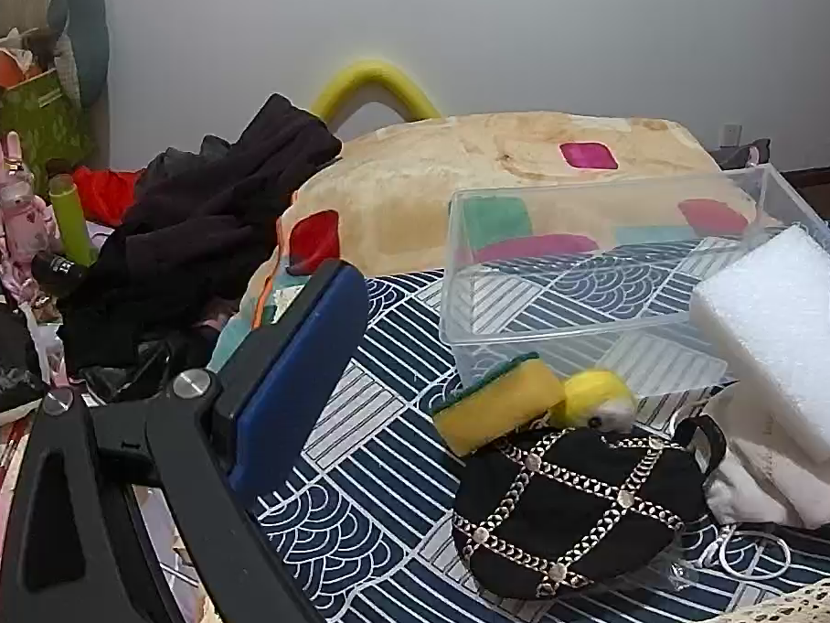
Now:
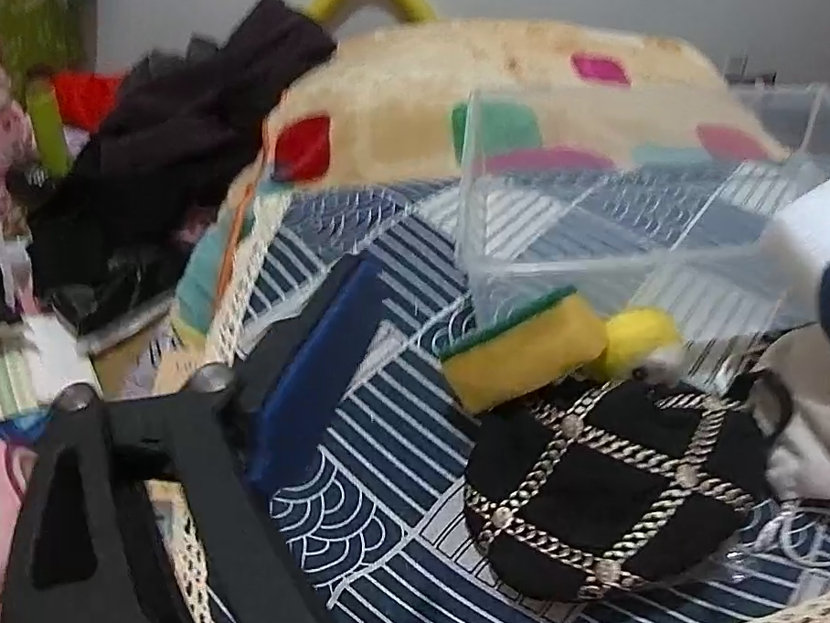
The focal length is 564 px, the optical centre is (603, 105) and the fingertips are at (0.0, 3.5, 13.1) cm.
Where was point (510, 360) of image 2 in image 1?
[484, 412]
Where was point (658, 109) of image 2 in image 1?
[643, 191]
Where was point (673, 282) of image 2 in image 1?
[633, 347]
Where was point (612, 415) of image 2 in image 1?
[566, 453]
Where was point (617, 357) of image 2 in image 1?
[573, 409]
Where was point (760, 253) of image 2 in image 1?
[691, 321]
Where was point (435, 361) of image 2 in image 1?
[429, 418]
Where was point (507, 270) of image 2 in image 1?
[487, 341]
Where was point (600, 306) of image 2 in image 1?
[563, 368]
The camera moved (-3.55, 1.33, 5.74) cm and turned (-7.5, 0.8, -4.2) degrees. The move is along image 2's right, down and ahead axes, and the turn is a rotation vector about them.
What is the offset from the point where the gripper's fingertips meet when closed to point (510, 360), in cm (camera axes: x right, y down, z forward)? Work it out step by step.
Same point in image 1: (484, 412)
Lens distortion: too large to triangulate
Depth by eye ≈ 20.0 cm
Right of the camera ≈ -3.6 cm
Down from the camera ≈ 9.9 cm
From the fingertips = (right, down, depth) − fingertips = (-3.6, 9.9, 20.0) − (0.0, 3.5, 13.1) = (-3.6, 6.4, 6.9) cm
Between the fingers? no
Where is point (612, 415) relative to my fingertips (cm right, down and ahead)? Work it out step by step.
Same point in image 1: (566, 453)
Lens distortion: too large to triangulate
Depth by eye ≈ 19.1 cm
Right of the camera ≈ 0.3 cm
Down from the camera ≈ 11.8 cm
From the fingertips = (right, down, depth) − fingertips = (0.3, 11.8, 19.1) − (0.0, 3.5, 13.1) = (0.3, 8.3, 6.0) cm
Between the fingers? no
